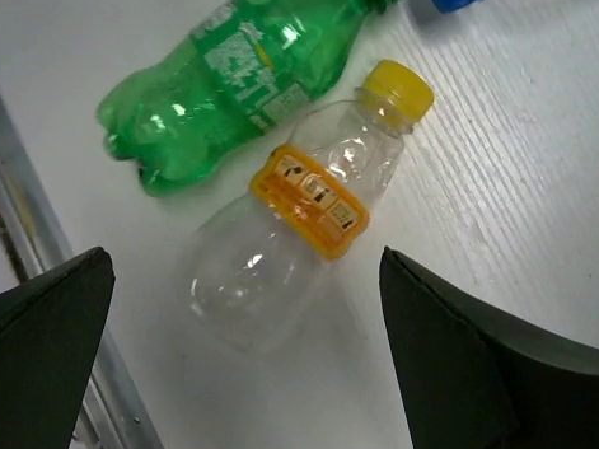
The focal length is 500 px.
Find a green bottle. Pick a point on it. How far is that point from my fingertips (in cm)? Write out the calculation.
Where the fingertips would meet: at (245, 260), depth ≈ 14.9 cm
Green bottle: at (240, 70), depth ≈ 21.3 cm
Forward = object depth − fingertip depth = 21.3 − 14.9 = 6.4 cm
Right of the fingertips ≈ -0.4 cm
Down from the fingertips ≈ -7.4 cm
Straight-line distance = √(forward² + right² + down²) = √(6.4² + (-0.4)² + (-7.4)²) = 9.8 cm
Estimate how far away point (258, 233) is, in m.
0.247
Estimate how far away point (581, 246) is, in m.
0.240
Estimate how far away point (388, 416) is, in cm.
26.0
